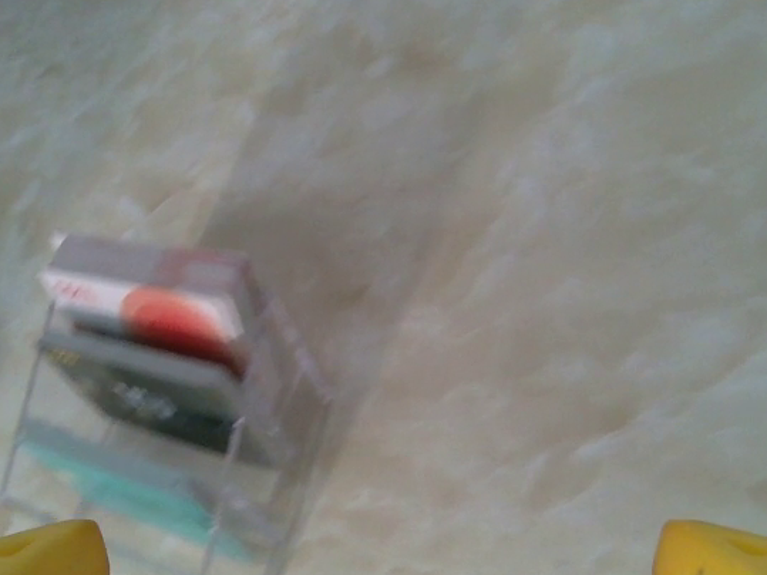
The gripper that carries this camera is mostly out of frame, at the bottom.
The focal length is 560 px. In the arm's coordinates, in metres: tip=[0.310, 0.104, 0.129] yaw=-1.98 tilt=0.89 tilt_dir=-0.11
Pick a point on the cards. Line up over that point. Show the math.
Cards: at (151, 362)
Where the gripper would land: (493, 555)
Gap right in the image ≈ -0.099 m
Gap up in the image ≈ 0.062 m
Image right, in the arm's axes = (cos(yaw), sin(yaw)) = (cos(-1.98), sin(-1.98)) = (-0.398, -0.917)
Image up, in the arm's axes = (-sin(yaw), cos(yaw)) = (0.917, -0.398)
Move = gap right · image right + gap up · image up = -0.099 · (-0.398, -0.917) + 0.062 · (0.917, -0.398) = (0.096, 0.066) m
Target = tip + move = (0.310, 0.104) + (0.096, 0.066) = (0.406, 0.170) m
Distance to move = √(0.096² + 0.066²) = 0.116 m
Lined up before the move (within 0.02 m)? 0.116 ≥ 0.02, so no
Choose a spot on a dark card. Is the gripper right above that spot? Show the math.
Dark card: at (137, 396)
Where the gripper would land: (493, 555)
Gap right in the image ≈ -0.119 m
Gap up in the image ≈ 0.056 m
Image right, in the arm's axes = (cos(yaw), sin(yaw)) = (cos(-1.98), sin(-1.98)) = (-0.398, -0.917)
Image up, in the arm's axes = (-sin(yaw), cos(yaw)) = (0.917, -0.398)
Move = gap right · image right + gap up · image up = -0.119 · (-0.398, -0.917) + 0.056 · (0.917, -0.398) = (0.099, 0.087) m
Target = tip + move = (0.310, 0.104) + (0.099, 0.087) = (0.409, 0.191) m
Distance to move = √(0.099² + 0.087²) = 0.132 m
Lined up (within 0.02 m)? 0.132 ≥ 0.02, so no
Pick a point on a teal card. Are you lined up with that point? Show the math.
Teal card: at (107, 481)
Where the gripper would land: (493, 555)
Gap right in the image ≈ -0.128 m
Gap up in the image ≈ 0.025 m
Image right, in the arm's axes = (cos(yaw), sin(yaw)) = (cos(-1.98), sin(-1.98)) = (-0.398, -0.917)
Image up, in the arm's axes = (-sin(yaw), cos(yaw)) = (0.917, -0.398)
Move = gap right · image right + gap up · image up = -0.128 · (-0.398, -0.917) + 0.025 · (0.917, -0.398) = (0.074, 0.107) m
Target = tip + move = (0.310, 0.104) + (0.074, 0.107) = (0.384, 0.211) m
Distance to move = √(0.074² + 0.107²) = 0.130 m
Lined up (within 0.02 m)? 0.130 ≥ 0.02, so no
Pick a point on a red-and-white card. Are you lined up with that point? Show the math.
Red-and-white card: at (151, 310)
Where the gripper would land: (493, 555)
Gap right in the image ≈ -0.098 m
Gap up in the image ≈ 0.078 m
Image right, in the arm's axes = (cos(yaw), sin(yaw)) = (cos(-1.98), sin(-1.98)) = (-0.398, -0.917)
Image up, in the arm's axes = (-sin(yaw), cos(yaw)) = (0.917, -0.398)
Move = gap right · image right + gap up · image up = -0.098 · (-0.398, -0.917) + 0.078 · (0.917, -0.398) = (0.111, 0.059) m
Target = tip + move = (0.310, 0.104) + (0.111, 0.059) = (0.421, 0.163) m
Distance to move = √(0.111² + 0.059²) = 0.126 m
Lined up (within 0.02 m)? 0.126 ≥ 0.02, so no
